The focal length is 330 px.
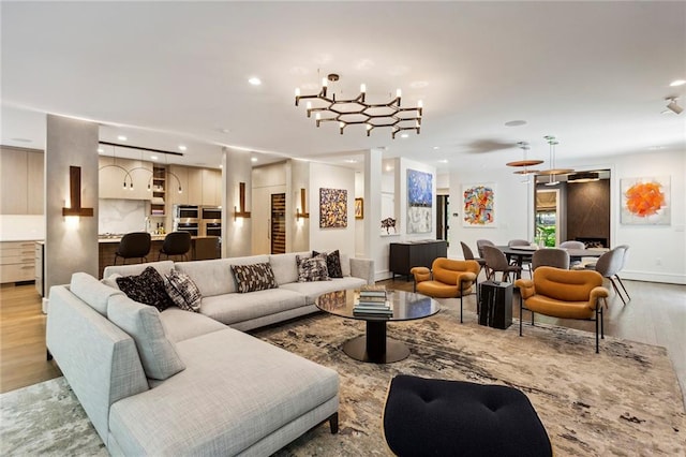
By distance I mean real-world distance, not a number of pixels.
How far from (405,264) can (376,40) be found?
5049mm

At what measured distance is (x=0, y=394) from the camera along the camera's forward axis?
98.3 inches

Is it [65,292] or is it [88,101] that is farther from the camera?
[88,101]

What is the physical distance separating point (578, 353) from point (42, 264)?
23.6ft

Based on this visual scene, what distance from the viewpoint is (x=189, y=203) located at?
29.0 feet

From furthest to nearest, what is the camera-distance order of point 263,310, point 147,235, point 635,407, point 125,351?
point 147,235, point 263,310, point 635,407, point 125,351

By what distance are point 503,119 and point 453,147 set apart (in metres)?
1.90

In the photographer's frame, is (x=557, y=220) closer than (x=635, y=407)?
No

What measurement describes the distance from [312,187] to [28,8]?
244 inches

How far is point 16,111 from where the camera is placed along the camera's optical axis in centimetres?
430

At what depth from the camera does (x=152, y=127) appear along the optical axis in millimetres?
5090

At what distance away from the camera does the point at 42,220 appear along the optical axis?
687cm

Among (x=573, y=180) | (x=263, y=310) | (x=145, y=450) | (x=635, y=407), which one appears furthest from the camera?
(x=573, y=180)

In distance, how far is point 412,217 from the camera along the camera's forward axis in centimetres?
800

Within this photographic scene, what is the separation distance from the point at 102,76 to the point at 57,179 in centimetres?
209

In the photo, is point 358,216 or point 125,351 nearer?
point 125,351

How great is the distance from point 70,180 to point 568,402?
6.09m

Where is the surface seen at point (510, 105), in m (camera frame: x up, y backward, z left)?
(1.51, -4.11, -2.07)

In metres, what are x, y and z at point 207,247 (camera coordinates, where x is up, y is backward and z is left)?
(-0.44, -7.82, 3.18)

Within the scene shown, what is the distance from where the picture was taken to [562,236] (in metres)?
10.3

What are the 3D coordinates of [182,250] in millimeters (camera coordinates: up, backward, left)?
(-433, -6586, 3159)

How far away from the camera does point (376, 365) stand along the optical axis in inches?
117

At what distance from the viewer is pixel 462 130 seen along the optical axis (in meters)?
5.29
